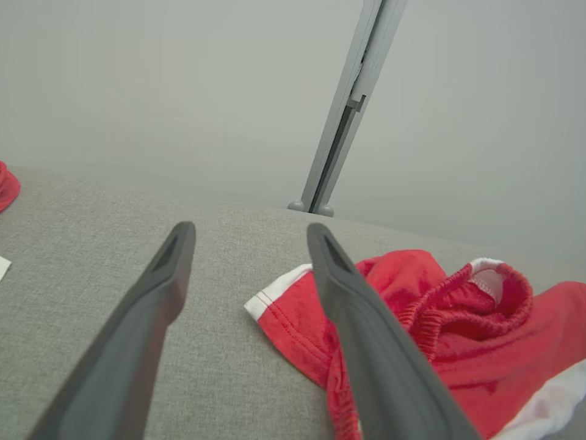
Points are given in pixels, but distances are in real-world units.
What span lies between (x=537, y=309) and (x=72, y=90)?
0.743 m

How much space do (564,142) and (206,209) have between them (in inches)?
32.86

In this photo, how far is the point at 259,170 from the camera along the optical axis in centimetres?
66.1

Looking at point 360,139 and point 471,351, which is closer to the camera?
point 471,351

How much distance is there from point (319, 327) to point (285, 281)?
4.2 cm

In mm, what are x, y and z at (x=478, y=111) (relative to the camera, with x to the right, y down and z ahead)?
(394, -231, 660)

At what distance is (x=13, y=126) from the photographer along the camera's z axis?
53.4cm

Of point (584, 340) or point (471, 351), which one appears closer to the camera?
point (471, 351)

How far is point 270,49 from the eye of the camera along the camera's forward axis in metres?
0.539

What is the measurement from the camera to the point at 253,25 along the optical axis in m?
0.515

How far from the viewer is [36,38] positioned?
467 millimetres

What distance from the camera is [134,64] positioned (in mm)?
516

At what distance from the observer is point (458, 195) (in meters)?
0.764

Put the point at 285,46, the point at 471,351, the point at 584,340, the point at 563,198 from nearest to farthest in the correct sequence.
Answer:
1. the point at 471,351
2. the point at 584,340
3. the point at 285,46
4. the point at 563,198

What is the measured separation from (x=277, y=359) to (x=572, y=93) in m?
0.846

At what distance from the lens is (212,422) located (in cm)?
15.8

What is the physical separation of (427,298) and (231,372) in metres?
0.140

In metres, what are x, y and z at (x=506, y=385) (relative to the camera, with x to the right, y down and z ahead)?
(0.139, 0.108, 0.205)

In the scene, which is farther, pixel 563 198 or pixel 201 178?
pixel 563 198

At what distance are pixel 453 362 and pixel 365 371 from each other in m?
0.176

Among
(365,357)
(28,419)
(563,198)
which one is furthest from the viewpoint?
(563,198)

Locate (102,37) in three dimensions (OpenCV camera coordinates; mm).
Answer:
(-343, -331, 485)

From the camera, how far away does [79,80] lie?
1.685ft
